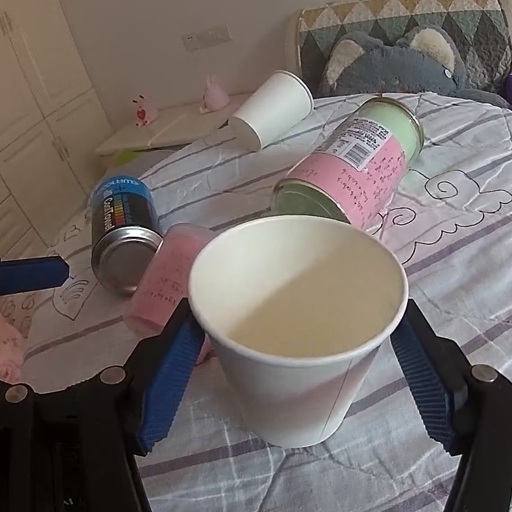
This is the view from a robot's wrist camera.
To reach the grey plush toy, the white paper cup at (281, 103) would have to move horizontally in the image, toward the right.
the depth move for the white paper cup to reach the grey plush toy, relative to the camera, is farther
